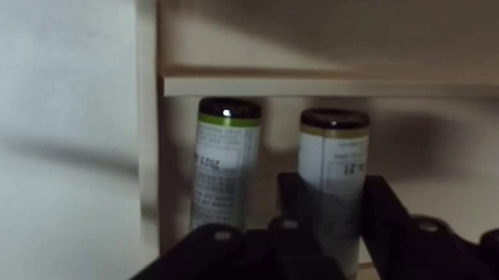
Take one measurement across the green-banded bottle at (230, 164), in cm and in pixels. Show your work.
Actual span ≈ 2.1 cm
Edges: (195, 162), (255, 166)
Span in the image = √((255 - 195)² + (166 - 162)²) = 60 px
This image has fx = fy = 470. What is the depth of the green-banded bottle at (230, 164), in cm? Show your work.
Distance from the camera = focal length × actual span / span in the image = 470 × 2.1 / 60 = 16.4 cm
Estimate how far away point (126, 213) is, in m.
0.189
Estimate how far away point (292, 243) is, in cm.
11.8
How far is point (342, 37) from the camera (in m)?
0.189
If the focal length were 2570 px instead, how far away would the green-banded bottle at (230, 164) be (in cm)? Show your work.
Distance from the camera = focal length × actual span / span in the image = 2570 × 2.1 / 60 = 90.0 cm
